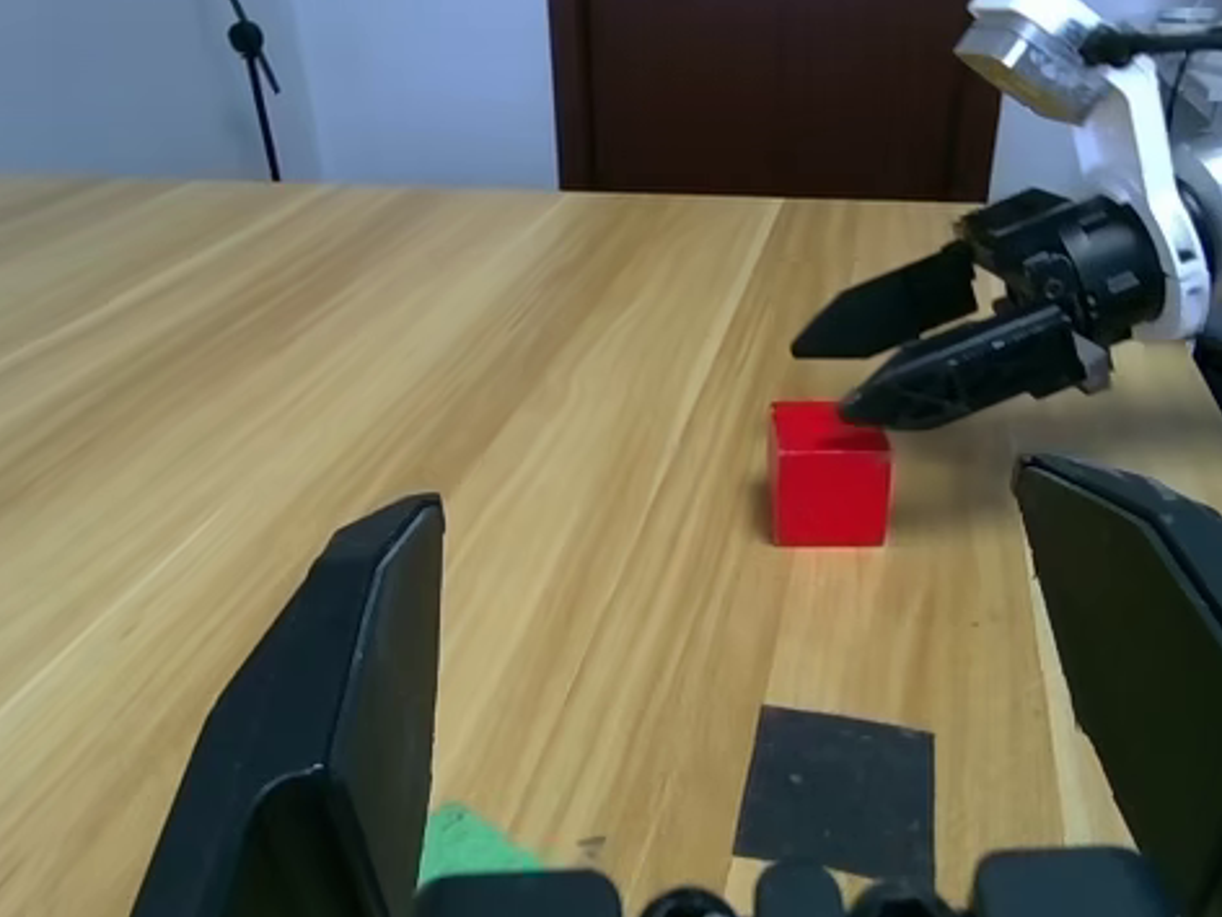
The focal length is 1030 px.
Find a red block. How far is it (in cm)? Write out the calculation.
Location: (832, 470)
Opposite edges: (831, 405), (831, 545)
Apparent size = 545 - 405 = 140 px
Real size ~ 5.1 cm
Depth = focal length * real size / apparent size = 1030 * 5.1 / 140 = 37.5 cm
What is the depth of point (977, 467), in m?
0.416
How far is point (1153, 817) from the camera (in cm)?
9.0
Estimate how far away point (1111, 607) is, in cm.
9.8
